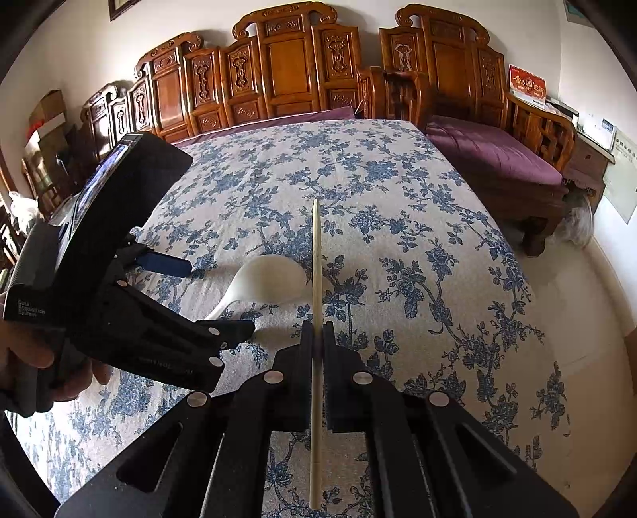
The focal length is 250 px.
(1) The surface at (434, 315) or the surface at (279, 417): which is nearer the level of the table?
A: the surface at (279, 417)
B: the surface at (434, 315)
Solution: B
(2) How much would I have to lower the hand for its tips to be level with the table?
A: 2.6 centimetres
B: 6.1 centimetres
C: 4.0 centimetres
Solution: C
